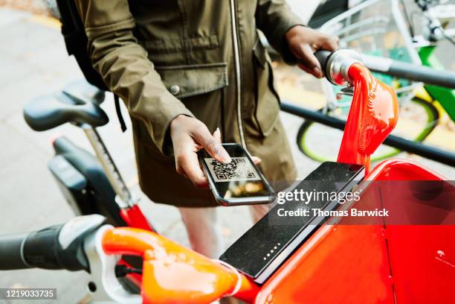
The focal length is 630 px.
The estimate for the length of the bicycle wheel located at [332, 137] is 0.6 m.
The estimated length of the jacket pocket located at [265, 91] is 0.2 m.
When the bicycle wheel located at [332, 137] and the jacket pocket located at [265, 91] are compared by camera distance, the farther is the bicycle wheel.
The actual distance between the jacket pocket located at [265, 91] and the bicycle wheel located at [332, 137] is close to 1.2 m.
